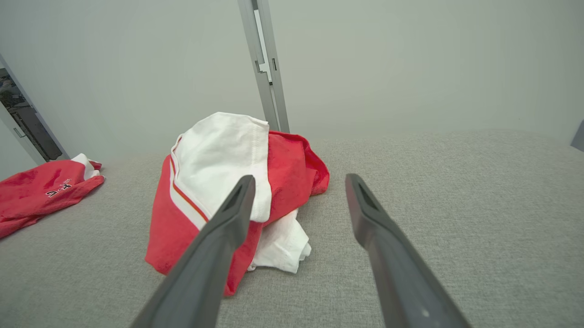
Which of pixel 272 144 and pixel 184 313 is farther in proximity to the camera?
pixel 272 144

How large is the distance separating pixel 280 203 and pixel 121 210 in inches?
10.52

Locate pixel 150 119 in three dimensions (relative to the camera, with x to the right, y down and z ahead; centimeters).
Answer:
(-52.7, -16.3, 82.4)

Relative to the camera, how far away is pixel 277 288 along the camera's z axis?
19.8 cm

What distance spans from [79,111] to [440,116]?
129.7 centimetres

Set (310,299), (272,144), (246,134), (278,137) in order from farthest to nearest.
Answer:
(278,137), (272,144), (246,134), (310,299)

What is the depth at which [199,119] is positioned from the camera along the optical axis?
800 mm

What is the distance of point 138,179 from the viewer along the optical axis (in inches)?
16.09

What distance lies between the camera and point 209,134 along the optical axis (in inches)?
9.11

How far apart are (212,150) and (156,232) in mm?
91

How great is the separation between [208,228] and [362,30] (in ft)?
2.244

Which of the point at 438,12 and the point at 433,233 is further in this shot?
the point at 438,12

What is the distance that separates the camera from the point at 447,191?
26.5cm

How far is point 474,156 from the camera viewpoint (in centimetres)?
32.4

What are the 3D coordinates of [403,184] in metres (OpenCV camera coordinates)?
(0.141, 0.027, 0.287)

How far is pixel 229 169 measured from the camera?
225 mm

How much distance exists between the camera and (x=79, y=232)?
304mm
